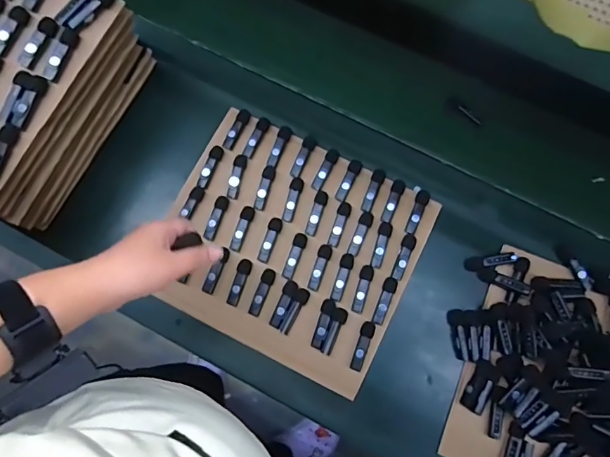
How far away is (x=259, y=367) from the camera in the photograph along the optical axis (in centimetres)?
61.8

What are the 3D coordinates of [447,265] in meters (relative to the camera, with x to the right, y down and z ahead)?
(0.202, 0.052, 0.635)

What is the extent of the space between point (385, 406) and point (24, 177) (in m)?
0.54

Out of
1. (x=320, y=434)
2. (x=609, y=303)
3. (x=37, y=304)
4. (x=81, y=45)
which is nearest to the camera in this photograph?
(x=37, y=304)

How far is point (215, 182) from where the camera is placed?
2.152 feet

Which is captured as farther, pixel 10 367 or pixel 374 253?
pixel 374 253

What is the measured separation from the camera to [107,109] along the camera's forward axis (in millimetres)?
639

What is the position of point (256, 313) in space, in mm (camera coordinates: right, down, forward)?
(-66, 115, 617)

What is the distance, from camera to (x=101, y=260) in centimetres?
39.5

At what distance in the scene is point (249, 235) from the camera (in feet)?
2.10

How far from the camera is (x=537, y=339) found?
0.57m

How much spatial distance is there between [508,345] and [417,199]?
0.23m

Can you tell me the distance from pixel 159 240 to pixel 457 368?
0.42 metres

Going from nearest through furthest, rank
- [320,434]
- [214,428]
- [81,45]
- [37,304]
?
[37,304] < [214,428] < [81,45] < [320,434]

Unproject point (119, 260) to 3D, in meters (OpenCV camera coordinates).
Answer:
(-0.163, 0.028, 0.401)

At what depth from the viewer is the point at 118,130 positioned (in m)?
0.69

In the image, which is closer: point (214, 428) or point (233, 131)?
point (214, 428)

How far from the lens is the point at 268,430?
1.21 m

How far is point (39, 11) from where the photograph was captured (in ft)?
1.78

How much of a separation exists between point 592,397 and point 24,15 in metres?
0.84

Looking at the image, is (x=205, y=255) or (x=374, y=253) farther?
(x=374, y=253)

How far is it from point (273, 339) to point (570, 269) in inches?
16.62

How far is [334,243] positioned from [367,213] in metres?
0.07
